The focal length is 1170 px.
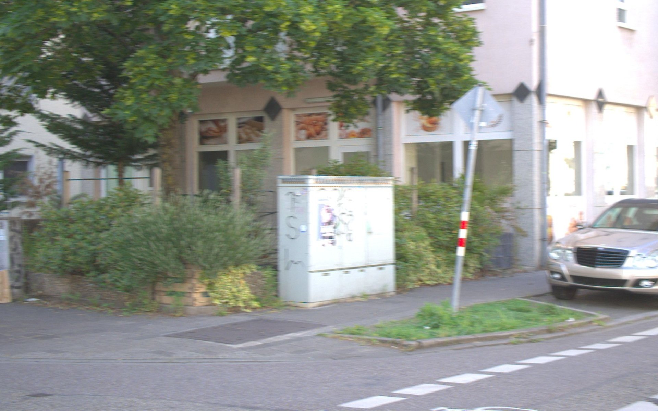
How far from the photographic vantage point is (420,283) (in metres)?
17.1

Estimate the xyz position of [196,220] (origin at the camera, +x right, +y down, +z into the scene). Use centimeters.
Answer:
(-154, 22, 1385)

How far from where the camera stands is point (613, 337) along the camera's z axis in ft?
42.0

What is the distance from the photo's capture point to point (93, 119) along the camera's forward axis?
28.4m

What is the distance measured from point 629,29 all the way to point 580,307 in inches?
402

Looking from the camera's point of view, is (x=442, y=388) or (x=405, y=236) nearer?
(x=442, y=388)

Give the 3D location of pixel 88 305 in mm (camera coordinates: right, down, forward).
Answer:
(-3070, 1335, 15124)

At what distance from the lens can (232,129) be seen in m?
25.9

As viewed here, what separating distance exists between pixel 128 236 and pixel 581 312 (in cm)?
570

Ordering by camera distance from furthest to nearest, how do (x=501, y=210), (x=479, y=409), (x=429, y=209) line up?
(x=501, y=210)
(x=429, y=209)
(x=479, y=409)

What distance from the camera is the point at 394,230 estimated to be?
1606 centimetres

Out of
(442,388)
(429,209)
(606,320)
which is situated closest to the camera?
(442,388)

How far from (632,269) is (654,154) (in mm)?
10644

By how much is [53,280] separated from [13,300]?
0.62 m

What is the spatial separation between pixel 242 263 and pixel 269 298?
84cm

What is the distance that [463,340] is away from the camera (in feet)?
39.1

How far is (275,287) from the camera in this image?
14.7 meters

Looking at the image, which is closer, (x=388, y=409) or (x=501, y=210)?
(x=388, y=409)

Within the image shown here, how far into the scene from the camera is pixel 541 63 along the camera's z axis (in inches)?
828

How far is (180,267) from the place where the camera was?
1387cm

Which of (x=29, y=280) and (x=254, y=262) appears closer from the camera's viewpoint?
(x=254, y=262)

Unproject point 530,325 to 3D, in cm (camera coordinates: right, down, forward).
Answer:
(229, 139, 1323)

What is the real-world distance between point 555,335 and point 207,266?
4.17 metres
